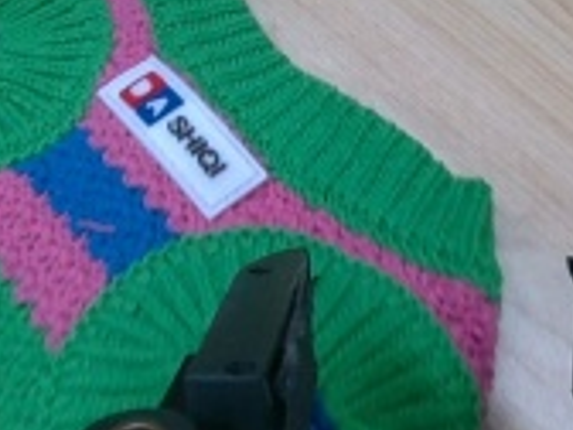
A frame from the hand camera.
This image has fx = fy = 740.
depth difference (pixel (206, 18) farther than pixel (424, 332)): 4.4 centimetres
